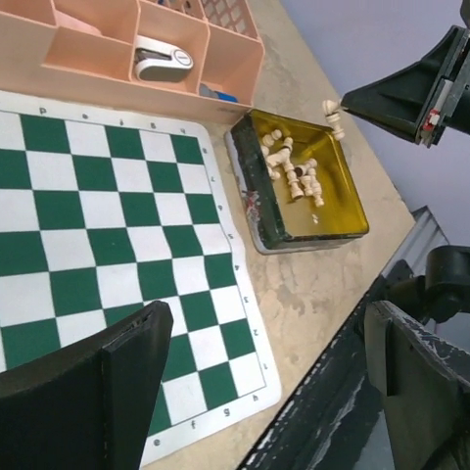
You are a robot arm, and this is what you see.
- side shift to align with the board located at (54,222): left: 20 centimetres
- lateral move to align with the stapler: left: 13 centimetres
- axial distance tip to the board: 17 centimetres
